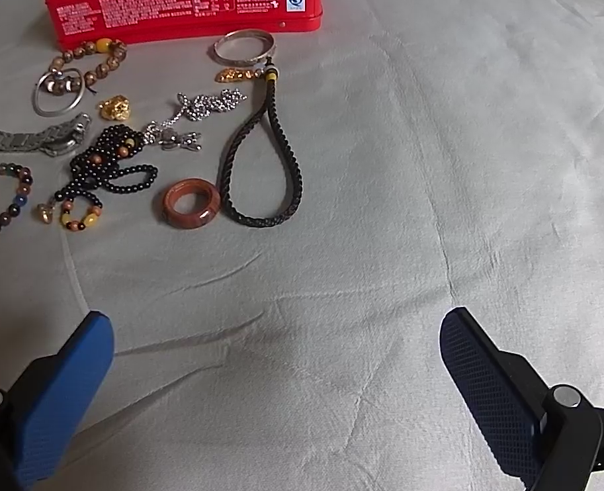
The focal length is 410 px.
The distance from the camera to pixel (x=595, y=53) minus the distance to pixel (x=76, y=112) comes out to 74mm.
The Euclidean distance from pixel (x=141, y=47) to pixel (x=76, y=112) measures 91mm.
Weighing pixel (x=111, y=265) against pixel (x=211, y=128) for camera distance, the nearer is pixel (x=111, y=265).
Of pixel (x=240, y=484) and pixel (x=141, y=47), the one in front from the camera's view is pixel (x=240, y=484).
